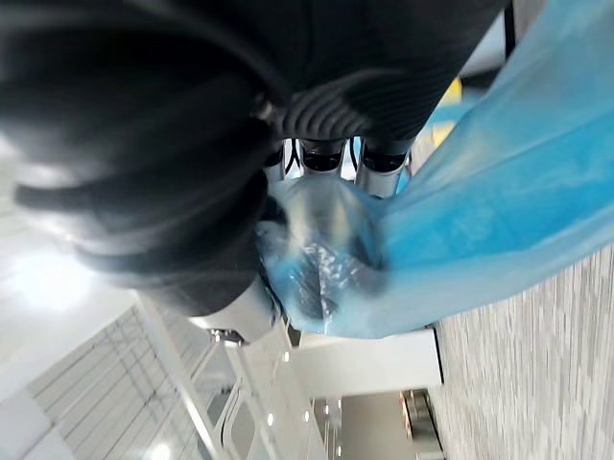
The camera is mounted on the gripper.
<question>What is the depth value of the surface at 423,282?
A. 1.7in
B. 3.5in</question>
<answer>B</answer>
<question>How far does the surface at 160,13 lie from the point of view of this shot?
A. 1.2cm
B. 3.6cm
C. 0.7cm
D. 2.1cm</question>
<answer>B</answer>
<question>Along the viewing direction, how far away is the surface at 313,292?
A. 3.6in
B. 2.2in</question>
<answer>A</answer>
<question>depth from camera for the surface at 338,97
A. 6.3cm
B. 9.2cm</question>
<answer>A</answer>
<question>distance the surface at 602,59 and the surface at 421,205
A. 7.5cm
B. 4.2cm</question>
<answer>A</answer>
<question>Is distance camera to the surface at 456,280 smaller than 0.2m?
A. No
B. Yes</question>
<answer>B</answer>
